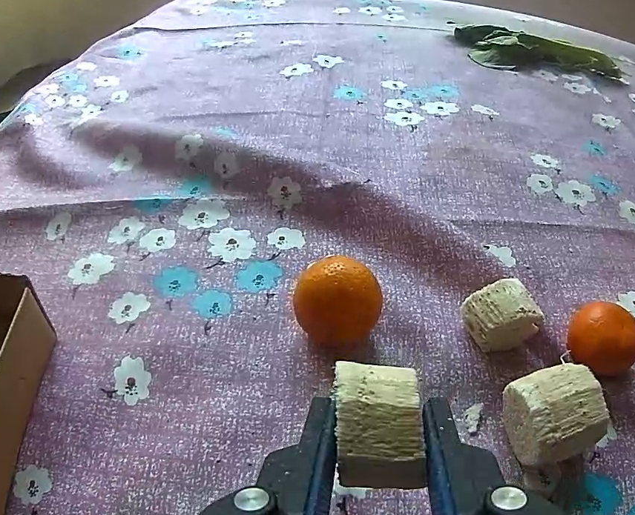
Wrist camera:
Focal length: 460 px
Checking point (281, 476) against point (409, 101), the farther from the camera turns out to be point (409, 101).
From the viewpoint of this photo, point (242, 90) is 357 mm away.
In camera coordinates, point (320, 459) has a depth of 94 mm.
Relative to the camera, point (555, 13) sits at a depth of 990 mm.
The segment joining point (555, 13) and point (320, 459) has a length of 1311 mm.
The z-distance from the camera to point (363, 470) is 100 mm.
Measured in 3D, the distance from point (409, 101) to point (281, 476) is 309 mm.
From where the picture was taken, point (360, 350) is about 185 mm away.
